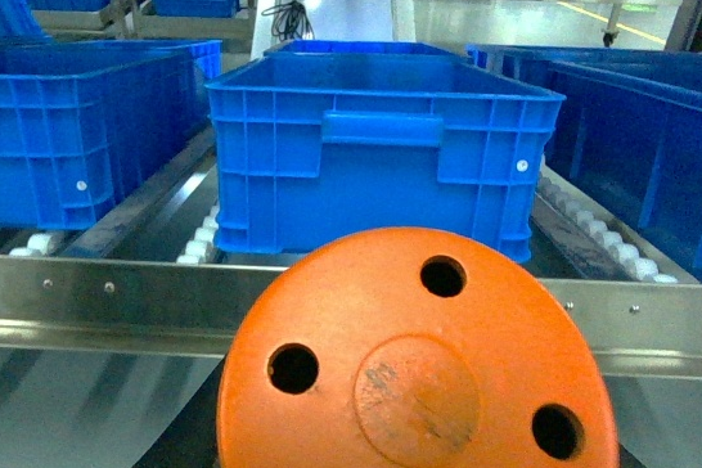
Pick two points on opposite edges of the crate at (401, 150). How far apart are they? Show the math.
Actual size ≈ 29.2 cm
Edges: (216, 145), (541, 154)
Apparent size = √((541 − 216)² + (154 − 145)²) = 325 px
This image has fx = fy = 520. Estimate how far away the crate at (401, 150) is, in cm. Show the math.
Depth = focal length × actual size ÷ apparent size = 520 × 29.2 ÷ 325 = 46.7 cm
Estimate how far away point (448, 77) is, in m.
0.83
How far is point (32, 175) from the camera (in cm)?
52.1
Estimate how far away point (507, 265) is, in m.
0.08
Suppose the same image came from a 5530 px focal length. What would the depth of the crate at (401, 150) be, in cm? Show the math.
Depth = focal length × actual size ÷ apparent size = 5530 × 29.2 ÷ 325 = 496.8 cm
